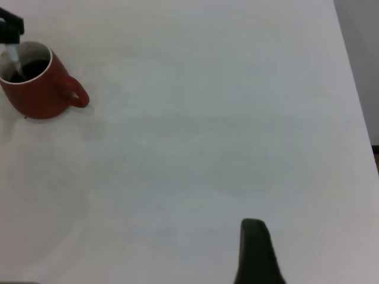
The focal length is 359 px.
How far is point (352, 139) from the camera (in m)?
0.536
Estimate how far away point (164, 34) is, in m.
0.633
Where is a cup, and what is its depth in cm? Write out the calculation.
Location: (38, 97)
Endpoints: (13, 105), (62, 64)
Span in the image = √((62 − 13)² + (105 − 64)²) = 64 px
Real span ≈ 9.1 cm
Depth = focal length × real span ÷ span in the image = 359 × 9.1 ÷ 64 = 51.0 cm
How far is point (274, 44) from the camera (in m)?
0.623
